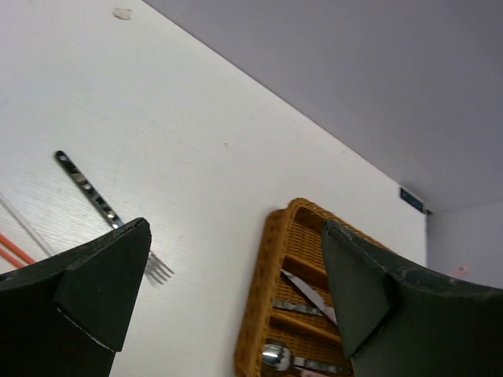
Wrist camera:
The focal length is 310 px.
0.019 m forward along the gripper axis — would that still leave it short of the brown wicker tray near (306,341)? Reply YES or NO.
YES

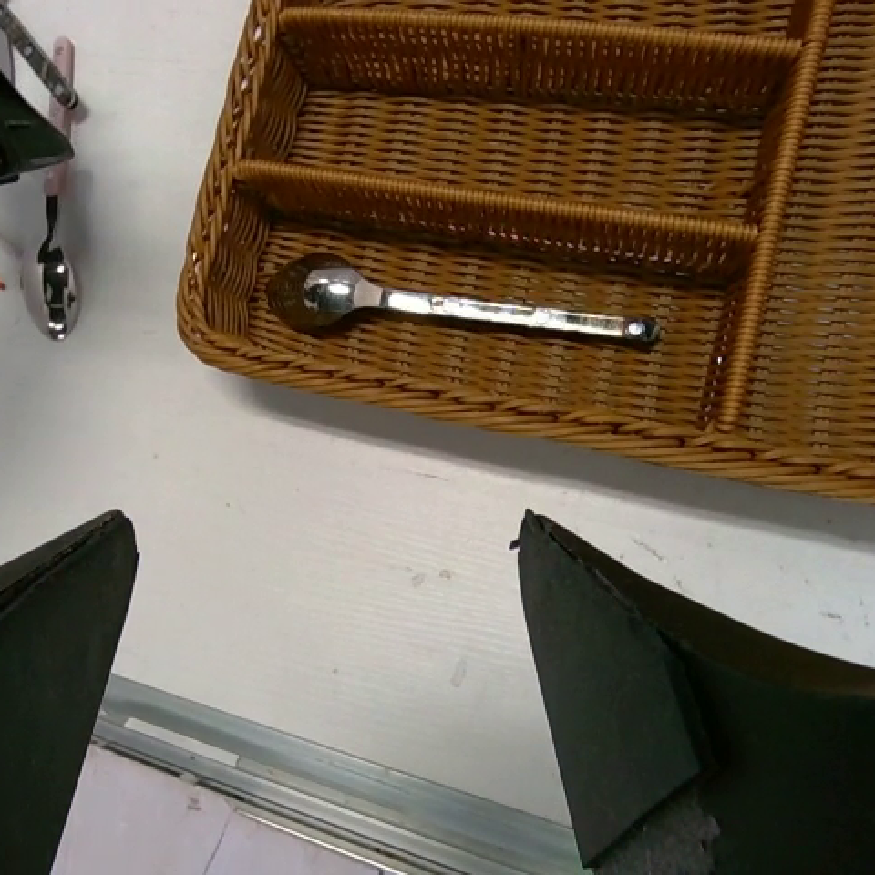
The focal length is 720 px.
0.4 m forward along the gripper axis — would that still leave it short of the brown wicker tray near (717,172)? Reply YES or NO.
NO

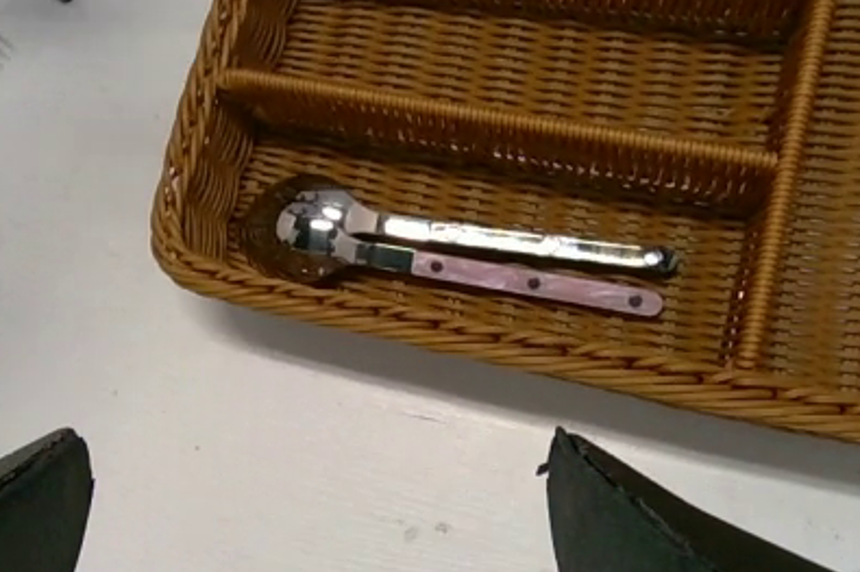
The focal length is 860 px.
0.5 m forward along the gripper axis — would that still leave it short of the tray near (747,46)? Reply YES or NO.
NO

